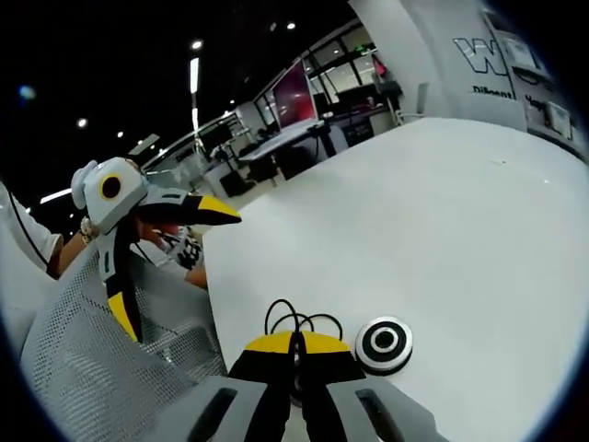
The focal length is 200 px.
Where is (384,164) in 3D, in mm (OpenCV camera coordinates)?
(189, -151, 374)

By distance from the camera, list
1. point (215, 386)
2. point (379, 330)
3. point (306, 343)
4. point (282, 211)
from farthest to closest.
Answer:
point (282, 211), point (379, 330), point (306, 343), point (215, 386)

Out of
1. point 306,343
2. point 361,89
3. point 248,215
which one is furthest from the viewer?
point 361,89

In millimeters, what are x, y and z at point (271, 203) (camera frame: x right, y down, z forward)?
(-59, -68, 436)

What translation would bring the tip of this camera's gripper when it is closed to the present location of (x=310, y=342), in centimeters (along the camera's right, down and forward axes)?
(0.3, -0.7, -3.8)

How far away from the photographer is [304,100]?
511 mm

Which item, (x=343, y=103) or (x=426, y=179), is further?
(x=343, y=103)

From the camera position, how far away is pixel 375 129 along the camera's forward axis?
1720mm

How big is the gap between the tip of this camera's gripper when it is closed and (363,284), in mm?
82

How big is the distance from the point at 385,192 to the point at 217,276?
303 millimetres

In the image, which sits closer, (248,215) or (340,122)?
(248,215)

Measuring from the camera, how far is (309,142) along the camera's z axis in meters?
1.767

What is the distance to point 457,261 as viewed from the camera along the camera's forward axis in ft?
0.467

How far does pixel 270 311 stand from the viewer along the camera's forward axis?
0.197 m

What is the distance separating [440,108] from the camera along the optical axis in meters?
1.117

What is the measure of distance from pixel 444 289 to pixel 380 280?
0.215 ft

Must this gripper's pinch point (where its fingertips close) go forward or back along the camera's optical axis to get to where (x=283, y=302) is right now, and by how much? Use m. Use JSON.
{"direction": "forward", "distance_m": 0.076}

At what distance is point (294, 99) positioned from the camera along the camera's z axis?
0.558 metres

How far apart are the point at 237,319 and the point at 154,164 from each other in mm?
4976

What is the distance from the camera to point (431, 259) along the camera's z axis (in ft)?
0.530

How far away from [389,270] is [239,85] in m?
4.481

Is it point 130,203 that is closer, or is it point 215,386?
point 215,386

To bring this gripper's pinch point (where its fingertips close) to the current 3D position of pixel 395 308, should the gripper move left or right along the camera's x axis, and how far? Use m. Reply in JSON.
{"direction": "right", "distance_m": 0.081}

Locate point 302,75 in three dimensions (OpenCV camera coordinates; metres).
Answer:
(0.016, -0.485, 0.454)

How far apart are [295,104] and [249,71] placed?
3.604 m

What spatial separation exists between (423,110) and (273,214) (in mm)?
1988

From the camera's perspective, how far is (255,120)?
12.832ft
